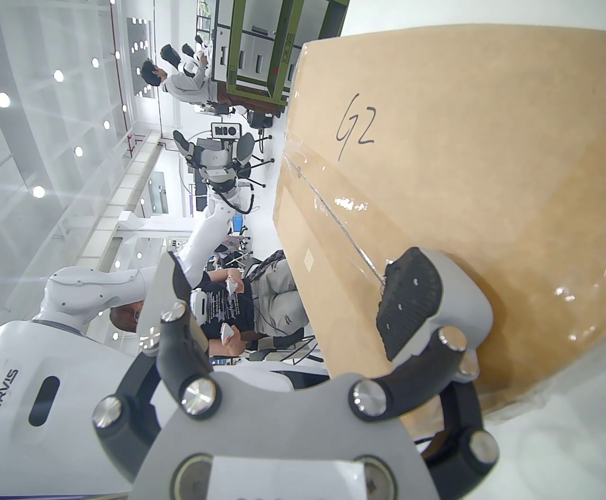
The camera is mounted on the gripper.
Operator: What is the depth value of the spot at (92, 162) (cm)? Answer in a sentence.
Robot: The spot at (92, 162) has a depth from the camera of 467.3 cm.
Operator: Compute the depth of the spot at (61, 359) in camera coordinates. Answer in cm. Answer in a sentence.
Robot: The spot at (61, 359) appears at a camera distance of 33.9 cm.
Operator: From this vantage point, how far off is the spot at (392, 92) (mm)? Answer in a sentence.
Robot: The spot at (392, 92) is at a depth of 116 mm.
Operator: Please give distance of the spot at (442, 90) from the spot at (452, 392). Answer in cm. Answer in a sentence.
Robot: The real-world distance between the spot at (442, 90) and the spot at (452, 392) is approximately 11.4 cm.
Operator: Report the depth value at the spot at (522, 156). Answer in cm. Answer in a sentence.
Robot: Along the camera's viewing axis, the spot at (522, 156) is 6.4 cm out.
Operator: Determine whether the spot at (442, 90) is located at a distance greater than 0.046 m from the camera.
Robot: yes
